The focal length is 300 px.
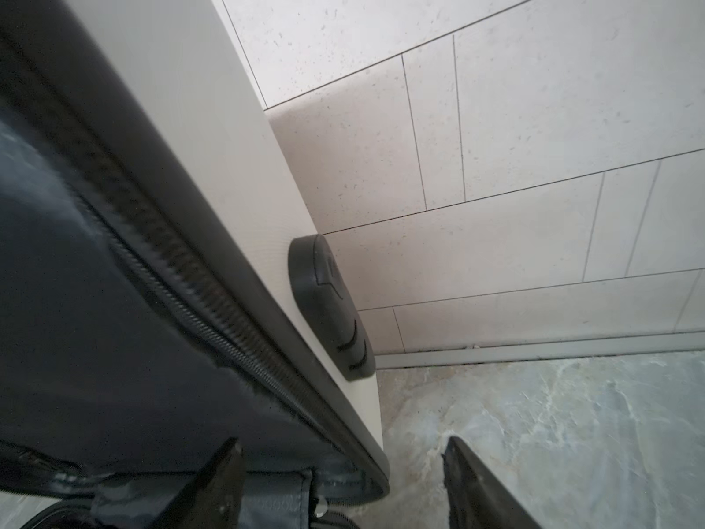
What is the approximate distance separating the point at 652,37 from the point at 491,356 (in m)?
0.305

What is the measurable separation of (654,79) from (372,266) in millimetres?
270

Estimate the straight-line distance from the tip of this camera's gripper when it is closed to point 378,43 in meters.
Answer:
0.266

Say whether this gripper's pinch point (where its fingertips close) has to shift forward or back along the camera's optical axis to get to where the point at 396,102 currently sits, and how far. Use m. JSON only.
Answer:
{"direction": "forward", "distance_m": 0.175}

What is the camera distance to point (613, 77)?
24.0cm

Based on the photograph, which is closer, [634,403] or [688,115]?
[688,115]

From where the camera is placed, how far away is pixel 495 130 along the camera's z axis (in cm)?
26.9

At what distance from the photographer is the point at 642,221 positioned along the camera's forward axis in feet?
0.978

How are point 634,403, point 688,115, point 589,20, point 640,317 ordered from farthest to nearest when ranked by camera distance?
point 640,317 > point 634,403 > point 688,115 > point 589,20

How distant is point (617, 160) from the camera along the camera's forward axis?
27.2 cm

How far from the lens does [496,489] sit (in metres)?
0.067

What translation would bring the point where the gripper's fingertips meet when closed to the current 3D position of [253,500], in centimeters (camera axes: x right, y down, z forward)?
(-7.3, 12.0, 13.1)

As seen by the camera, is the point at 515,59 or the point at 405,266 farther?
the point at 405,266

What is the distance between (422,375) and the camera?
1.281 feet

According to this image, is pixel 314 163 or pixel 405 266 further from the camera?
pixel 405 266

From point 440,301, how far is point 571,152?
194 mm

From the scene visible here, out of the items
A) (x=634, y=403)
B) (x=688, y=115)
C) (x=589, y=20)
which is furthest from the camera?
(x=634, y=403)

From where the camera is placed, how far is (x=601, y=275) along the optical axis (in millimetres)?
336

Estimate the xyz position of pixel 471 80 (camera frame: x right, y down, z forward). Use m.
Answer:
(0.093, -0.135, 0.251)

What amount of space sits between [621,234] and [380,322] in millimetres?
274

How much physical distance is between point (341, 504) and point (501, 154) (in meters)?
0.306

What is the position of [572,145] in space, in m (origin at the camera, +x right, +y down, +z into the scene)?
(0.184, -0.093, 0.269)

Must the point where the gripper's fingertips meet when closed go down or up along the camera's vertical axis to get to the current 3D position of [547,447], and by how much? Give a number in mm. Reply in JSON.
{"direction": "down", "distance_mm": 114}

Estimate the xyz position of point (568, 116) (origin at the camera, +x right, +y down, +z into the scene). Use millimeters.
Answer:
(172, -110, 257)

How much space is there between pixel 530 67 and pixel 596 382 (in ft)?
0.985

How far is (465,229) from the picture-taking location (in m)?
0.328

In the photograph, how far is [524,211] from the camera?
0.308 m
